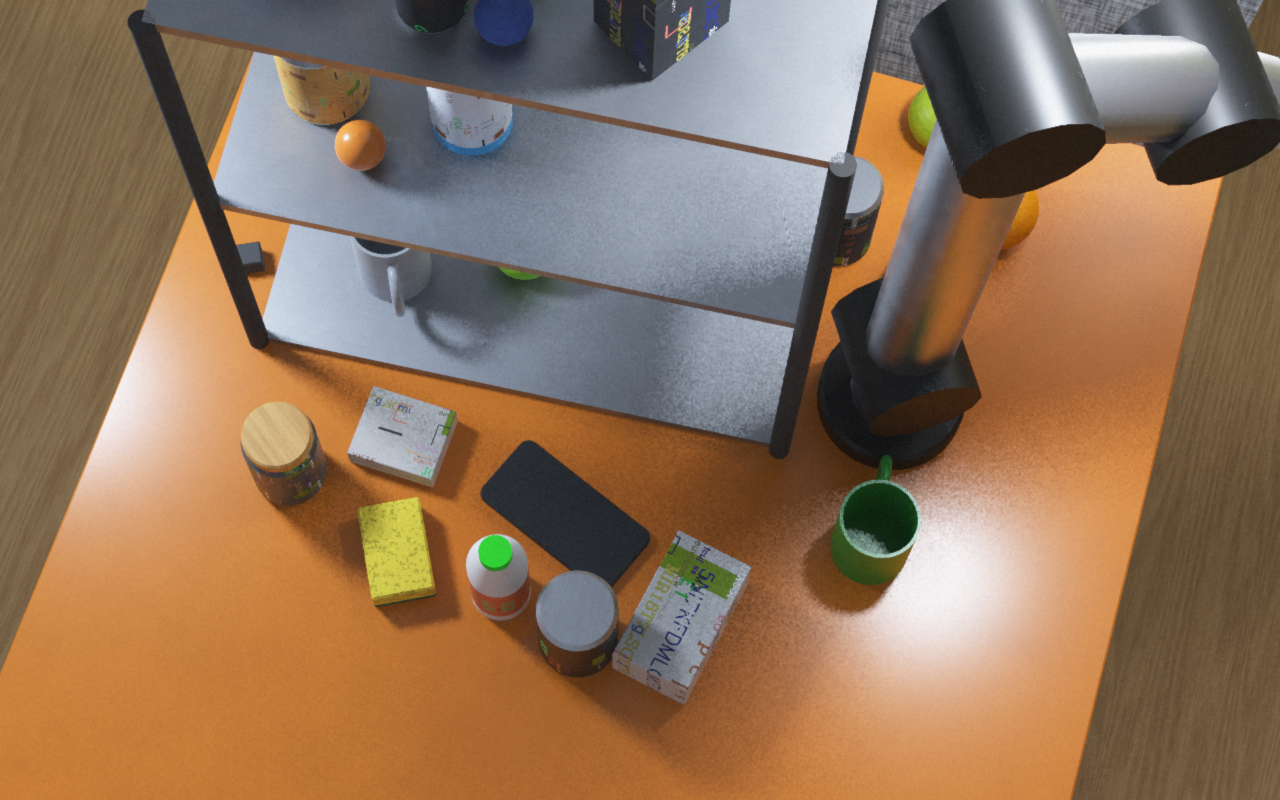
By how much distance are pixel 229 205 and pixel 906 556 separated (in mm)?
692

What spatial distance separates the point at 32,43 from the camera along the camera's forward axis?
343.1cm

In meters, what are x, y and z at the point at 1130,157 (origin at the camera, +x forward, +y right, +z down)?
(2.376, 0.495, -0.244)

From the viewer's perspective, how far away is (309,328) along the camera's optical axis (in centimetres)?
228.6

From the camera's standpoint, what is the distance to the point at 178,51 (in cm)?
343.0

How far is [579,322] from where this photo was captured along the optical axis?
2293mm

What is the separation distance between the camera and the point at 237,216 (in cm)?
233.7

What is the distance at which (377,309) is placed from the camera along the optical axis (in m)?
2.294

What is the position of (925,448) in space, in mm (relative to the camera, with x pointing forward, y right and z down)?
(2230, 270, 46)

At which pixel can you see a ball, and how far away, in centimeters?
[360, 145], 196.7 centimeters

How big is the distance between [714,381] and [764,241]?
12.25 inches

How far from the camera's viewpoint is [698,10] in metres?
1.649

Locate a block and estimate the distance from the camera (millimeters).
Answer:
(251, 257), 2298 millimeters

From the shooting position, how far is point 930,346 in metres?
2.029

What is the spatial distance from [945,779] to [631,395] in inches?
18.42

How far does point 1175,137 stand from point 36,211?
197.6 centimetres

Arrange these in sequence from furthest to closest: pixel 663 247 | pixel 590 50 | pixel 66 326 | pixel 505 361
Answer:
pixel 66 326 > pixel 505 361 > pixel 663 247 > pixel 590 50

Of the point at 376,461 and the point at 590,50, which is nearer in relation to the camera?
the point at 590,50

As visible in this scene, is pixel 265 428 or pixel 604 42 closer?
pixel 604 42
